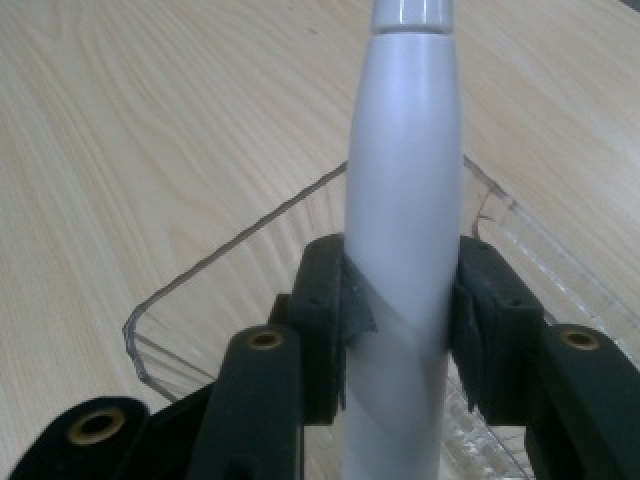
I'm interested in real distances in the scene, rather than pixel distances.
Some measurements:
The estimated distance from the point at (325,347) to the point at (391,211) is 30 millimeters.
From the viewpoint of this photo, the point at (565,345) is 65 millimeters away.
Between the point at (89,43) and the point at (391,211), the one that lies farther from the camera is the point at (89,43).
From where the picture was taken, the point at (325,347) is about 74 millimeters away.
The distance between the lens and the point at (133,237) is 237 millimeters.
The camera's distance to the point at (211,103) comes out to 285 millimeters.
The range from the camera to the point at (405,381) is 92 millimeters.
